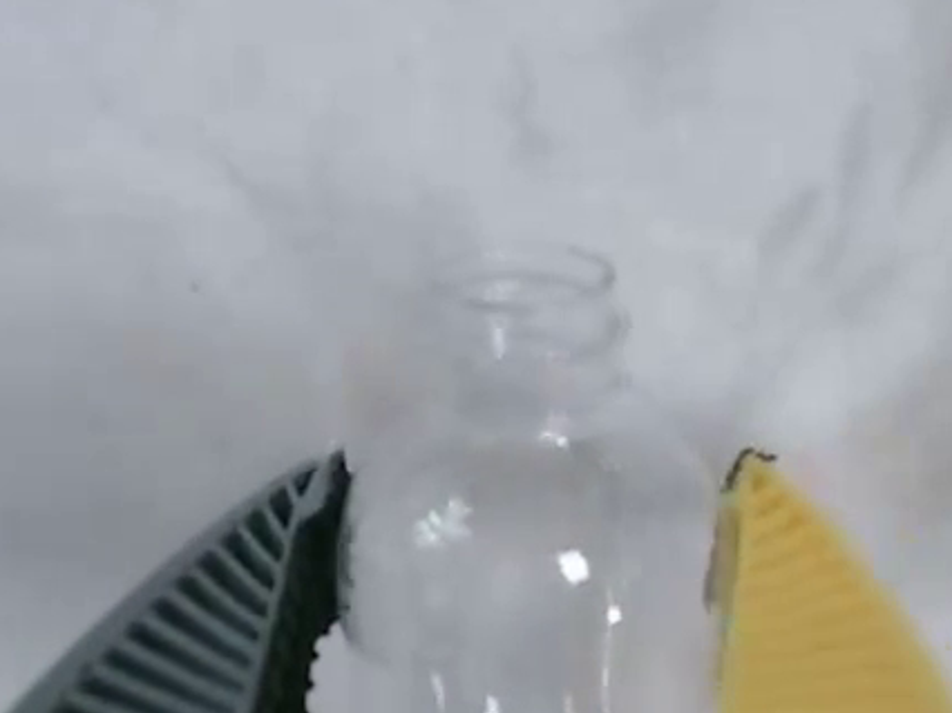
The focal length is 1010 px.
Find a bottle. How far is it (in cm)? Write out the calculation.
Location: (526, 539)
Opposite edges: (343, 556), (707, 556)
Apparent span = 707 - 343 = 364 px
Physical span ≈ 4.4 cm
Depth = focal length × physical span / apparent span = 1010 × 4.4 / 364 = 12.2 cm
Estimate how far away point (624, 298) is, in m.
0.123
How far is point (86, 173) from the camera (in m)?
0.119
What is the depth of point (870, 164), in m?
0.116
